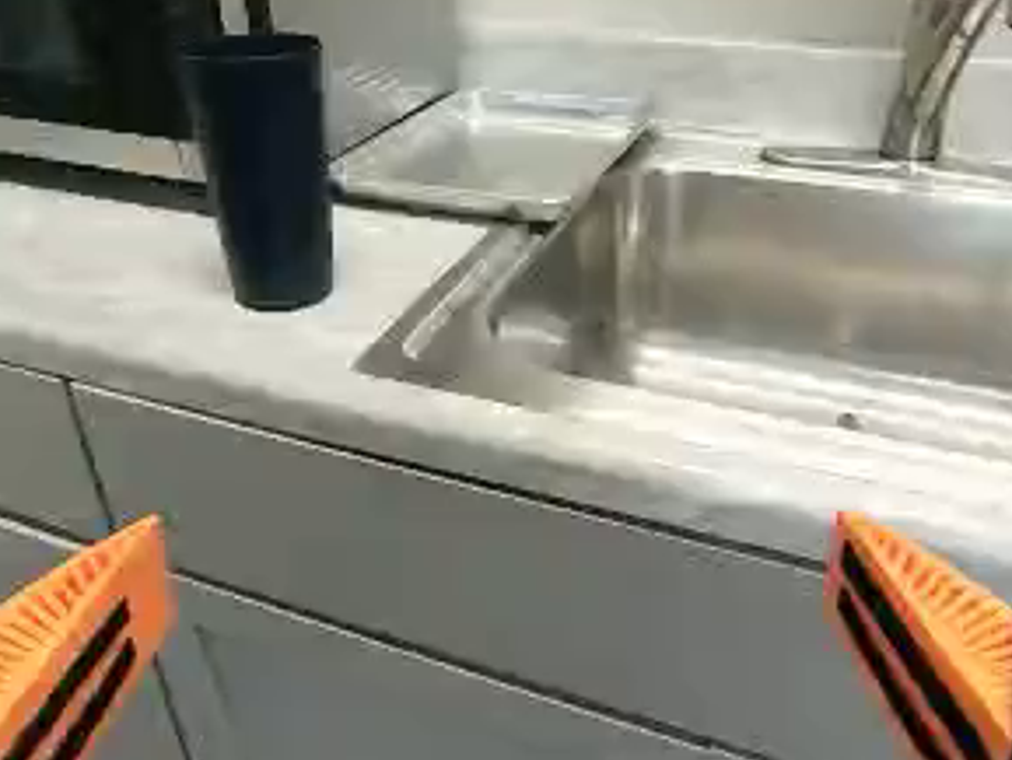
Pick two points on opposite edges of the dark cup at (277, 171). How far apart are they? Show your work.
Actual size ≈ 7.6 cm
Edge pixels: (206, 177), (328, 167)
Size in the image = √((328 - 206)² + (177 - 167)²) = 122 px
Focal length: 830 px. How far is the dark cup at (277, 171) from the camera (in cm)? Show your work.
Depth = focal length · actual size / size in the image = 830 · 7.6 / 122 = 51.7 cm
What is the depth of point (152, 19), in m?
0.63
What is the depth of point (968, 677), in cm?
12.7
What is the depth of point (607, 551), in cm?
46.2
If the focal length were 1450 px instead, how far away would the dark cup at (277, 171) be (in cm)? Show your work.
Depth = focal length · actual size / size in the image = 1450 · 7.6 / 122 = 90.3 cm
